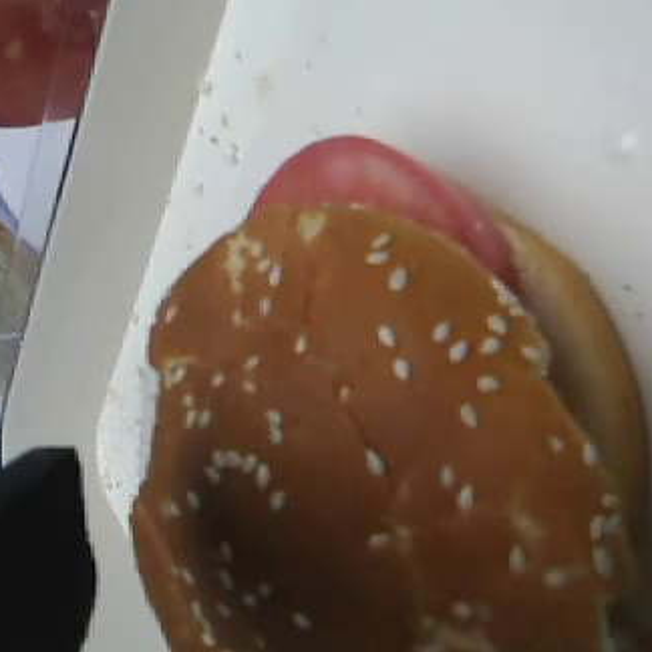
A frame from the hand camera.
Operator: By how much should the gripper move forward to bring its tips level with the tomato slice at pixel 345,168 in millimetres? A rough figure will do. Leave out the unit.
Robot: 56
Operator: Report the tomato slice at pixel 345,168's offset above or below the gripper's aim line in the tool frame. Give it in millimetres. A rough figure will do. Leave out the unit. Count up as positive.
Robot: +28
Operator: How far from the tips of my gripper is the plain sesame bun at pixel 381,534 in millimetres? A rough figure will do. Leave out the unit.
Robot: 6
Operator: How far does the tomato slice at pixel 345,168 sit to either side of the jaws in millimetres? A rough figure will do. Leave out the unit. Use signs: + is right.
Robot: -14
